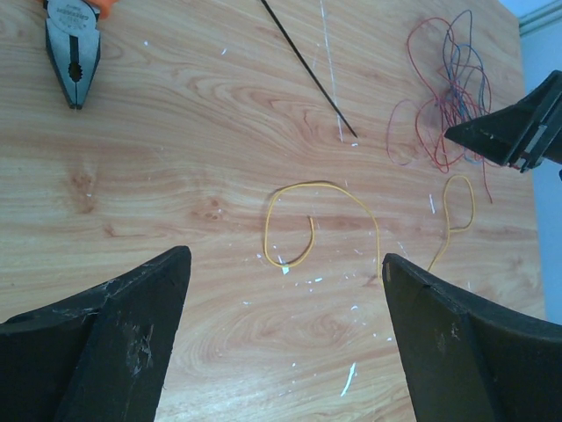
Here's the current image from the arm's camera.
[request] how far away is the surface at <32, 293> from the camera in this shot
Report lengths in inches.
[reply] about 7.8 in
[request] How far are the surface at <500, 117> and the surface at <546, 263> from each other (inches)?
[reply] about 19.9 in
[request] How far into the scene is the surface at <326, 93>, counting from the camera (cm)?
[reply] about 35.3 cm
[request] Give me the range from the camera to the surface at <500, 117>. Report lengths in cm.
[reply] about 37.0 cm
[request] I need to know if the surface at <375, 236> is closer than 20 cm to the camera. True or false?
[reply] false
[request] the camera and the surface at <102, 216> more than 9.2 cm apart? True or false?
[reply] true
